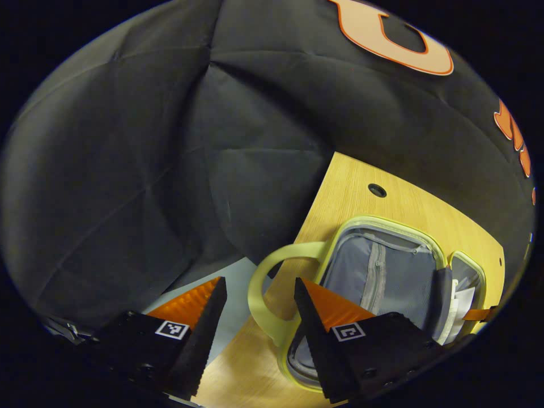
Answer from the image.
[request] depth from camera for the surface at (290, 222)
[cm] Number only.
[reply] 83.4
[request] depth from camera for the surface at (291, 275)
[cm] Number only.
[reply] 24.1
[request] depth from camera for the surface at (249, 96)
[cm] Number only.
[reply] 46.9
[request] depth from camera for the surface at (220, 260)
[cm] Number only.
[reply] 94.6
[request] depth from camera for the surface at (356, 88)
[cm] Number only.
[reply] 34.6
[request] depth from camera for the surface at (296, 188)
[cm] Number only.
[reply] 70.9
